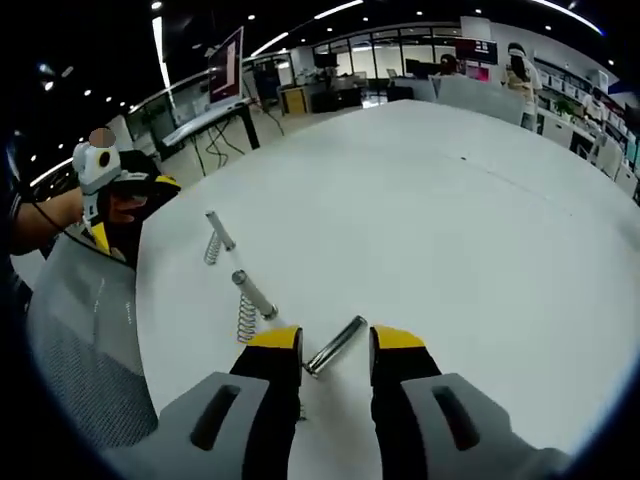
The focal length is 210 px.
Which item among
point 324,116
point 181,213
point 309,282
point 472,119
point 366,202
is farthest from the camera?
point 324,116

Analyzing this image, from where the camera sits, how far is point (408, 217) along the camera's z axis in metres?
0.24

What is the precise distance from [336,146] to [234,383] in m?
0.47

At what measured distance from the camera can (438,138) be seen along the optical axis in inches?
16.59

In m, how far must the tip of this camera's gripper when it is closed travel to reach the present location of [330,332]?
0.03

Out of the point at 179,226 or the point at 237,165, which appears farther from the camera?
the point at 237,165

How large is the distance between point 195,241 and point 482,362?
0.38 m

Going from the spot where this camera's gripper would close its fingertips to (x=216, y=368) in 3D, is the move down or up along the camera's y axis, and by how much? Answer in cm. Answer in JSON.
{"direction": "down", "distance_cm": 5.3}

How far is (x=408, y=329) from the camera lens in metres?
0.14

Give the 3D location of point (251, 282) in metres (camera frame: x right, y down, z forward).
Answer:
(-0.058, 0.034, 0.149)

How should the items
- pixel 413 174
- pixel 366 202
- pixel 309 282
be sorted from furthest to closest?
pixel 413 174
pixel 366 202
pixel 309 282

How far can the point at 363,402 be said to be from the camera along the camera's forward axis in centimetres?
11.0

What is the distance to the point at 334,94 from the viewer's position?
4073 mm

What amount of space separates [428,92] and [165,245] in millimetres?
4571

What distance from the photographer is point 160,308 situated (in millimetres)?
196

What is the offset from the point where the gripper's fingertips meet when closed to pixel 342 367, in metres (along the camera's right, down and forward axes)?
(0.006, 0.033, 0.007)

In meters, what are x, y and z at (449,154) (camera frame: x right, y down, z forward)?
(0.241, -0.164, 0.350)

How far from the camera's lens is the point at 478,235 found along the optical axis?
195 mm

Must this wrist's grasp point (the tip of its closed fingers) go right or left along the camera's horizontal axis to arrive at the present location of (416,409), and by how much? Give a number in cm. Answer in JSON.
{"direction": "right", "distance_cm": 2.1}

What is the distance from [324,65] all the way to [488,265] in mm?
5183

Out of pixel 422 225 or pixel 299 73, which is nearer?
pixel 422 225

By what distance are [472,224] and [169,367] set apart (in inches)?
14.57

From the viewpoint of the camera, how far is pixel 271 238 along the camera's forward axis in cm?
25.3

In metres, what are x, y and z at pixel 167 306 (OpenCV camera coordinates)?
(-0.201, 0.087, 0.197)

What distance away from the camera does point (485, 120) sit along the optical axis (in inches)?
22.35

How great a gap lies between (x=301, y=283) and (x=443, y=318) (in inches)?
5.16

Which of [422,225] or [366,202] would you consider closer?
[422,225]
